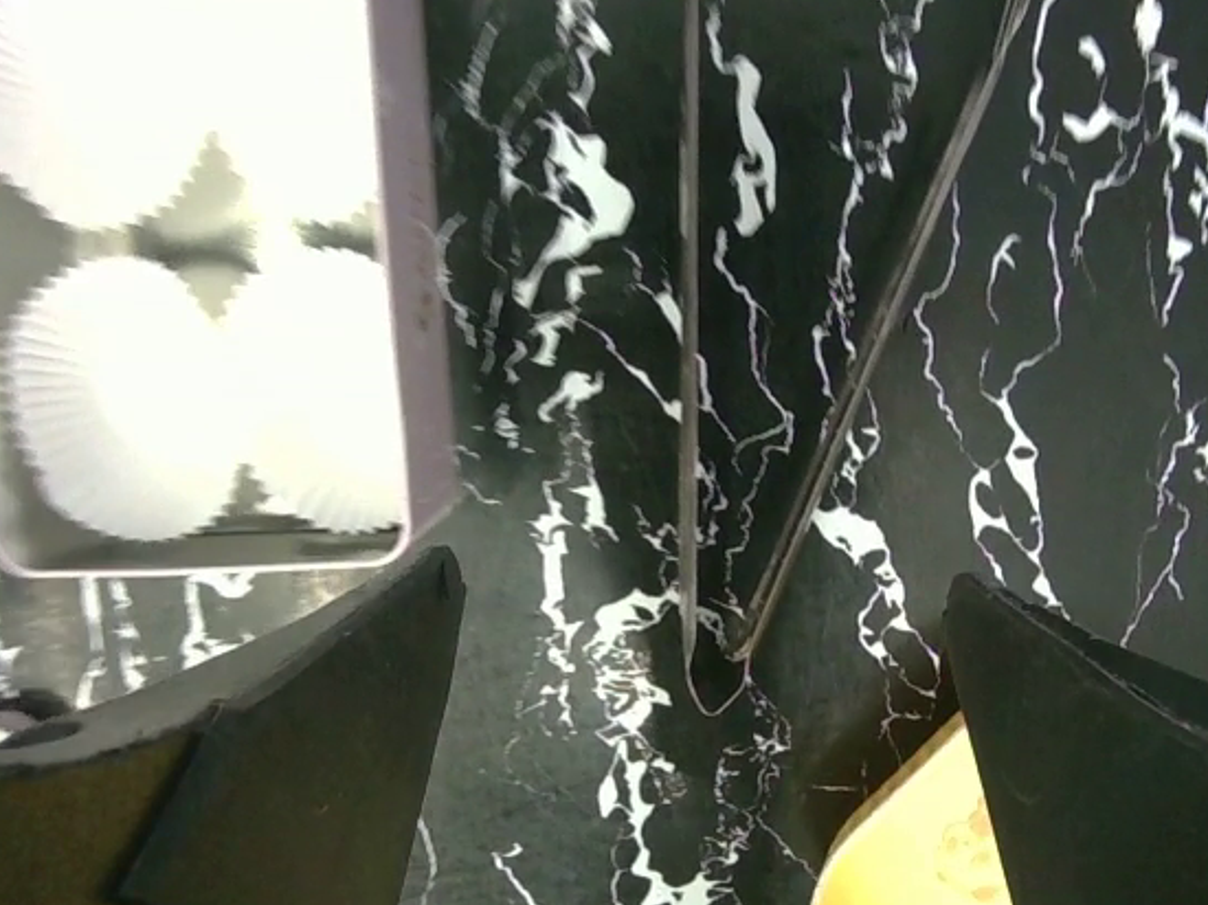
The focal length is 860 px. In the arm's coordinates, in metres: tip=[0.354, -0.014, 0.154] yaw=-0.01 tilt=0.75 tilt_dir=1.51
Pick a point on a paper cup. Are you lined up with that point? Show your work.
Paper cup: pixel (121, 396)
Spot straight below the gripper: (684, 484)
Gap right in the picture ~ -0.161 m
Gap up in the picture ~ 0.032 m
Picture right, in the arm's axes = (cos(yaw), sin(yaw)) = (cos(-0.01), sin(-0.01)) = (1.000, -0.010)
Picture up, in the arm's axes = (-sin(yaw), cos(yaw)) = (0.010, 1.000)
Move = gap right * picture right + gap up * picture up = -0.161 * (1.000, -0.010) + 0.032 * (0.010, 1.000) = (-0.161, 0.034) m
Goal = tip + move = (0.354, -0.014) + (-0.161, 0.034) = (0.193, 0.020) m
Length of the move = sqrt((-0.161)**2 + 0.034**2) = 0.165 m
Lined up (within 0.02 m)? 0.165 >= 0.02, so no
